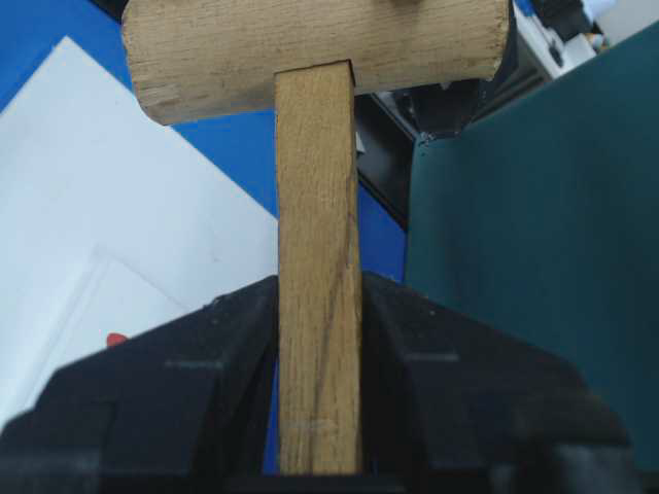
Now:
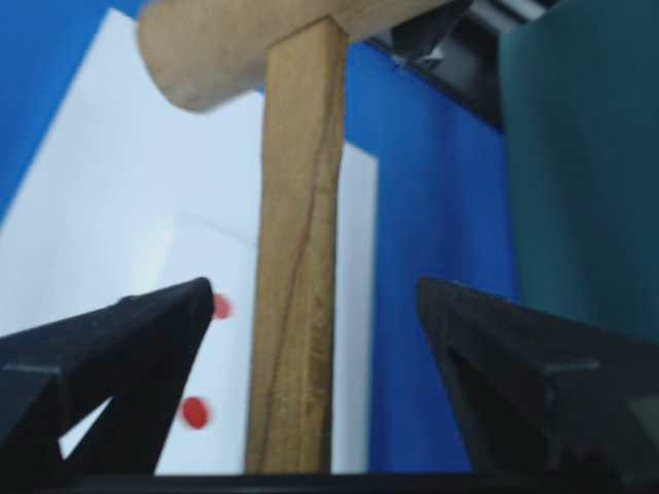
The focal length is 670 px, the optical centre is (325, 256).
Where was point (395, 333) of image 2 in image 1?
hidden
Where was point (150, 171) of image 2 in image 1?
[76, 201]
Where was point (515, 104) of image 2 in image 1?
[423, 206]
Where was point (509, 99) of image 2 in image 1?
[418, 200]
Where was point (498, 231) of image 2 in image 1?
hidden
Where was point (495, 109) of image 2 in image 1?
[403, 207]
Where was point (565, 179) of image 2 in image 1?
[461, 282]
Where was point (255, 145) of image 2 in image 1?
[182, 197]
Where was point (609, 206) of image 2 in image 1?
[497, 312]
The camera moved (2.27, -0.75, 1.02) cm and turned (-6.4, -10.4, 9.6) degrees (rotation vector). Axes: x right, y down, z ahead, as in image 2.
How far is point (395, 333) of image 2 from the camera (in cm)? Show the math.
Same point in image 1: hidden, so can't triangulate
Estimated depth ≈ 43.9 cm
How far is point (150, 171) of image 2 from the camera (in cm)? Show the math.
Same point in image 1: (76, 201)
Lens distortion: small
Corrected for the turn = (76, 201) rotated by (6.4, 10.4, -9.6) degrees = (193, 161)
Parallax in x = 193 - 150 = 43 px
Pixels from centre = 193 - 325 = -132 px
Depth = (focal length · move right - pixels from centre · move ahead) / parallax = (670 · 2.27 - (-132) · 1.02) / 43 = (1520.9 - (-134.64)) / 43 = 1655.54 / 43 = 38.5 cm
